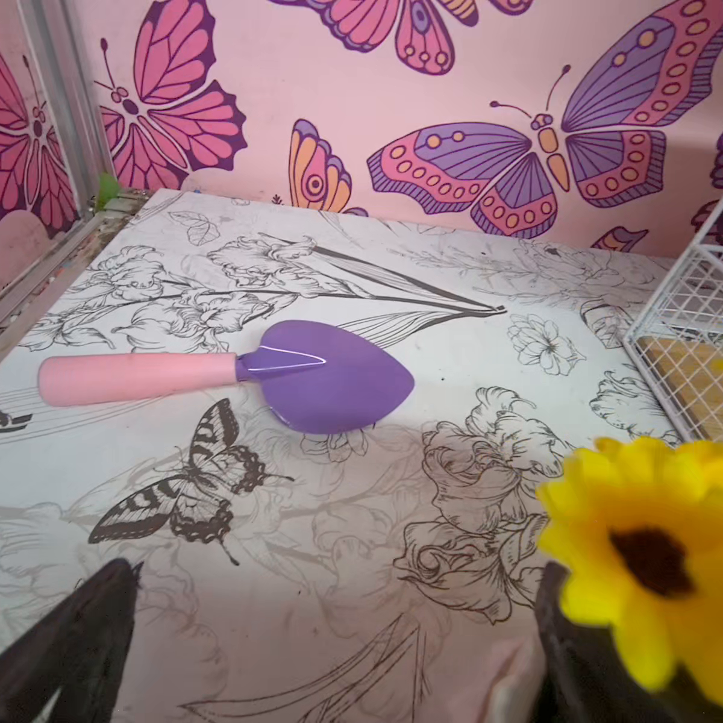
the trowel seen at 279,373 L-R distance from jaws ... Left: 3.3 centimetres
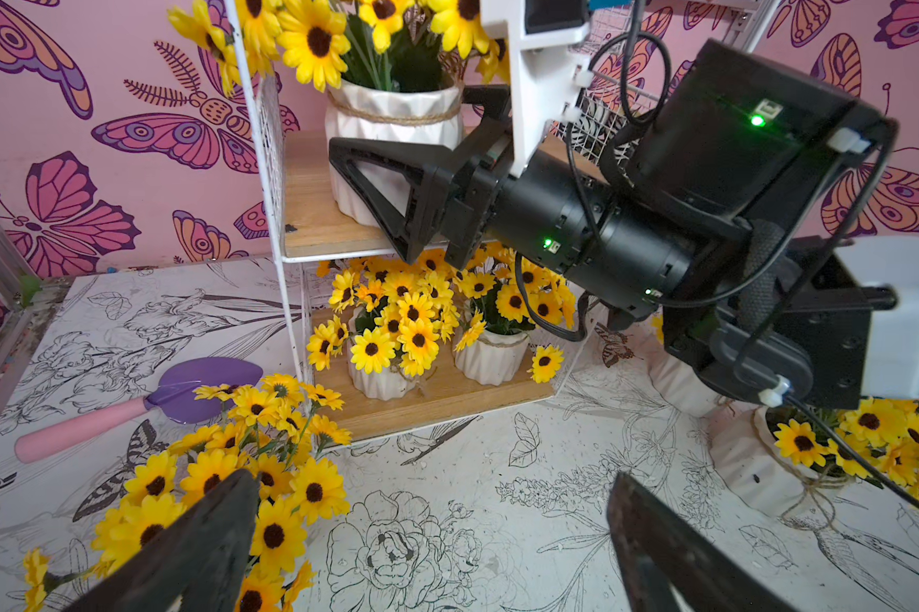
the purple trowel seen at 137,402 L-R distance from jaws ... Left: 31.0 centimetres
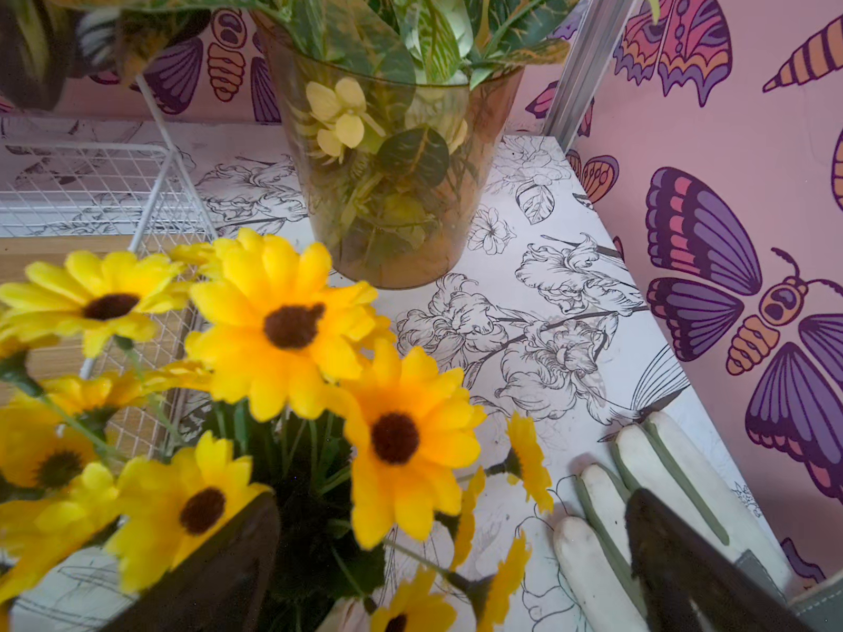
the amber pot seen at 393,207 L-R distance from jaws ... Left: 4.2 centimetres
